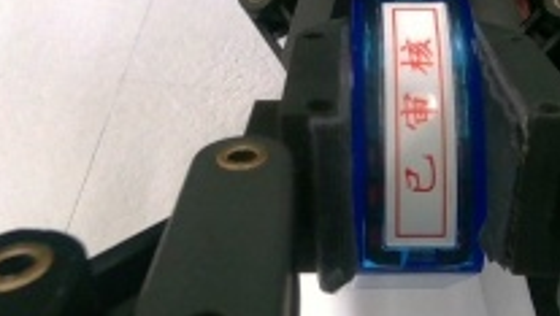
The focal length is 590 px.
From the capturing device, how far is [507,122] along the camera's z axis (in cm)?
9.1

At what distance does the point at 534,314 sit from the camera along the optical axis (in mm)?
244

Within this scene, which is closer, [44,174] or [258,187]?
[258,187]

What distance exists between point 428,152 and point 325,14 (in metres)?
0.06

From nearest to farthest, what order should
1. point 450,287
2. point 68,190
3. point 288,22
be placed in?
point 288,22 → point 450,287 → point 68,190

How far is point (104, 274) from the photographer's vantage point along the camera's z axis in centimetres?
8.0

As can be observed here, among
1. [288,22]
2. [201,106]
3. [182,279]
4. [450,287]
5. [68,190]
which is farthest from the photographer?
[201,106]

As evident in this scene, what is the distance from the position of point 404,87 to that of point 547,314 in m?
0.18

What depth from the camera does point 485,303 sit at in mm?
246

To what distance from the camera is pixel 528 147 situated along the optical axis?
83 millimetres

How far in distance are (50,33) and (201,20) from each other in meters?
0.08

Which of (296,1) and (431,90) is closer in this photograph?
(431,90)

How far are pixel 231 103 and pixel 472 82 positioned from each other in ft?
0.72

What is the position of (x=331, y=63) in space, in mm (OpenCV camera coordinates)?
(9, -17, 106)

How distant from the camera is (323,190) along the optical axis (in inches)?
3.67

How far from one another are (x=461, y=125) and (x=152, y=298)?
6.7 centimetres

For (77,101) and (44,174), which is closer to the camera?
(44,174)

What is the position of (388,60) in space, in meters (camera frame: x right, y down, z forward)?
(0.021, -0.019, 0.113)

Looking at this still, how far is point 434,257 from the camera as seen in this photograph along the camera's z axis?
4.28 inches

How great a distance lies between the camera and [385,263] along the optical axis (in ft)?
0.36

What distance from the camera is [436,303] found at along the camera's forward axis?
24.6cm

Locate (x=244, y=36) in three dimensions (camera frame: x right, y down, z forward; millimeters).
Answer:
(-20, -74, 359)

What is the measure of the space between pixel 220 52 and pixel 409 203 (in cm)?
25.8
